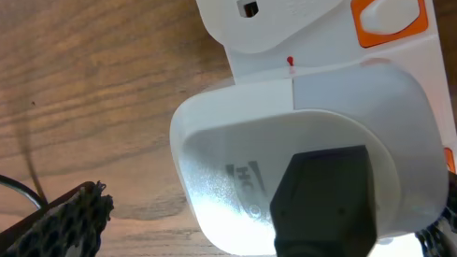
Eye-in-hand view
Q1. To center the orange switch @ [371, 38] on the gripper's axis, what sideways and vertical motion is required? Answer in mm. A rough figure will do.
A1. right by 38, then up by 47

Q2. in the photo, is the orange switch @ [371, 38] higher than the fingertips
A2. yes

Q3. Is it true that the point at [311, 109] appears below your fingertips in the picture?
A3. no

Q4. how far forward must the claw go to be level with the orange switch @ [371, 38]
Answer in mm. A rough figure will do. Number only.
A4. 16

